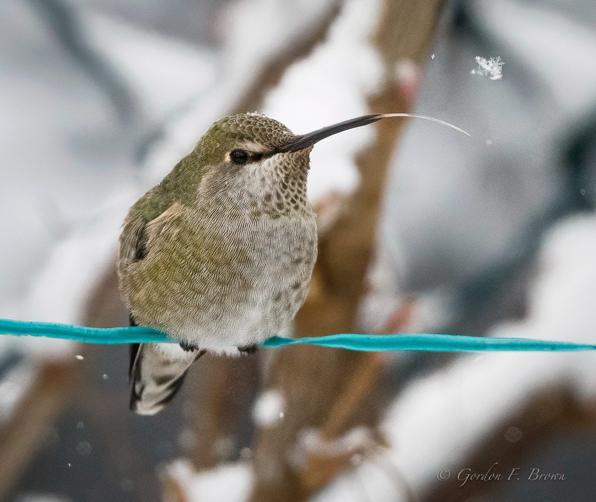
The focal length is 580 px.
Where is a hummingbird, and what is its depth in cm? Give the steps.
Position in the image: (220, 249)
Edges: (131, 408), (289, 129)
Span in the image = √((289 - 131)² + (408 - 129)²) = 321 px
Physical span ≈ 6.5 cm
Depth = focal length · physical span / span in the image = 580 · 6.5 / 321 = 11.7 cm
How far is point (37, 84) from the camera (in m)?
0.169
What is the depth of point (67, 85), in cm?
16.8
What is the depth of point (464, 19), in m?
0.174
